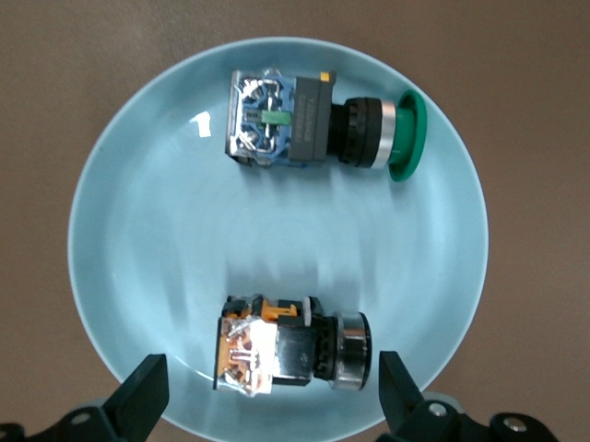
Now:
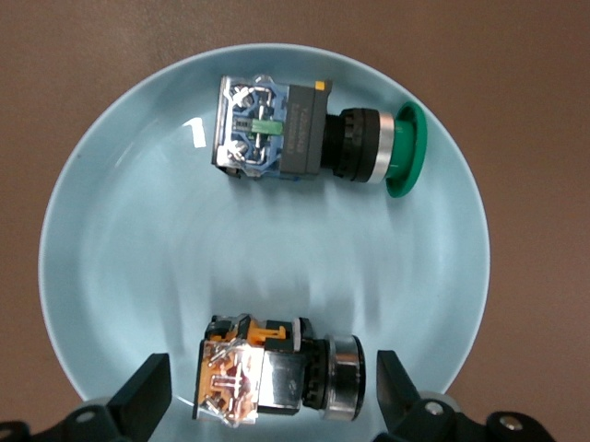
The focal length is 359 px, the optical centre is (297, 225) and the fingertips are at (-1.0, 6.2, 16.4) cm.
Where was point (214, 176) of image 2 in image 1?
[226, 165]
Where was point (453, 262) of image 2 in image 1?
[453, 244]
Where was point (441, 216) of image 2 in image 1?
[441, 200]
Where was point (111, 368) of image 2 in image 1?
[136, 346]
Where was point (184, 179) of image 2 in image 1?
[198, 168]
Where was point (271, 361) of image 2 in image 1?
[284, 336]
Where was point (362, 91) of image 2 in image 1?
[365, 81]
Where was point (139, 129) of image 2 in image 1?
[155, 122]
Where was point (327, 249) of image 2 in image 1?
[334, 231]
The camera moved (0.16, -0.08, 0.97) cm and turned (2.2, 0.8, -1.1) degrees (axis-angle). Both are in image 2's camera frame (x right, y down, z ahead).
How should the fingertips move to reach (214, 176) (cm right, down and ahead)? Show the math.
Match in image 1: (226, 165)
Lens distortion: small
With the camera's turn undone = (226, 165) rotated by (-2.2, -0.8, 1.1) degrees = (222, 178)
Disparity in x = 222 - 214 = 8 px, too small to triangulate
Depth by eye ~ 15.6 cm
Right of the camera = (x - centre x) * depth / focal length = (214 - 297) * 15.6 / 359 = -3.6 cm
Down from the camera = (y - centre y) * depth / focal length = (176 - 225) * 15.6 / 359 = -2.1 cm
From the fingertips = (right, down, depth) - fingertips = (-3.6, -2.1, 15.6) - (-1.0, 6.2, 16.4) = (-2.6, -8.3, -0.8) cm
Between the fingers? no
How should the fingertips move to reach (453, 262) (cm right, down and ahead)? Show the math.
Match in image 1: (453, 244)
Lens distortion: small
With the camera's turn undone = (453, 244) rotated by (-2.2, -0.8, 1.1) degrees = (447, 261)
Disparity in x = 447 - 453 = -6 px, too small to triangulate
Depth by eye ~ 16.5 cm
Right of the camera = (x - centre x) * depth / focal length = (453 - 297) * 16.5 / 359 = 7.2 cm
Down from the camera = (y - centre y) * depth / focal length = (262 - 225) * 16.5 / 359 = 1.7 cm
From the fingertips = (right, down, depth) - fingertips = (7.2, 1.7, 16.5) - (-1.0, 6.2, 16.4) = (8.2, -4.5, 0.1) cm
Between the fingers? no
